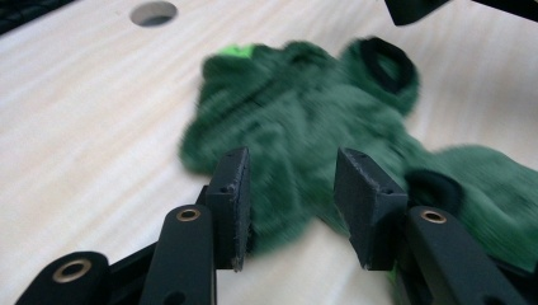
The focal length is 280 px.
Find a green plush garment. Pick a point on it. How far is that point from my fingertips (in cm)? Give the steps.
Where the fingertips would meet: at (292, 170), depth ≈ 11.4 cm
Green plush garment: at (296, 103), depth ≈ 18.4 cm
Ahead = object depth - fingertip depth = 18.4 - 11.4 = 7.0 cm
Right of the fingertips ≈ 0.8 cm
Down from the fingertips ≈ -4.0 cm
Total distance = √(ahead² + right² + down²) = √(7.0² + 0.8² + (-4.0)²) = 8.1 cm
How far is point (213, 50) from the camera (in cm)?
26.8
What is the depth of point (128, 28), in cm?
28.3
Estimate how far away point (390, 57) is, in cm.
21.3
